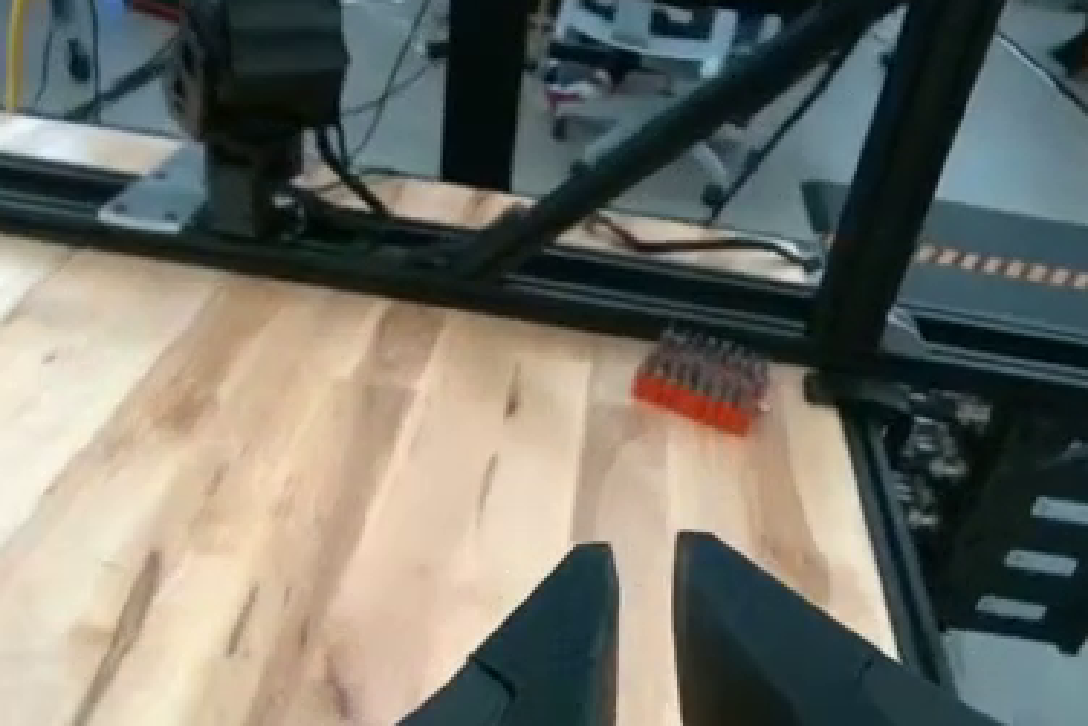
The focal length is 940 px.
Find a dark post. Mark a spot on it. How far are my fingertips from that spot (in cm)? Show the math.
Where the fingertips would meet: pixel (644, 585), depth ≈ 11.0 cm
Dark post: pixel (869, 273), depth ≈ 52.0 cm
Forward = object depth - fingertip depth = 52.0 - 11.0 = 41.0 cm
Right of the fingertips ≈ 16.4 cm
Down from the fingertips ≈ -10.2 cm
Distance = √(forward² + right² + down²) = √(41.0² + 16.4² + (-10.2)²) = 45.3 cm
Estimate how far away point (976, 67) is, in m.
0.456
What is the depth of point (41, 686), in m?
0.323
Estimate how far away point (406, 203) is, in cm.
66.0
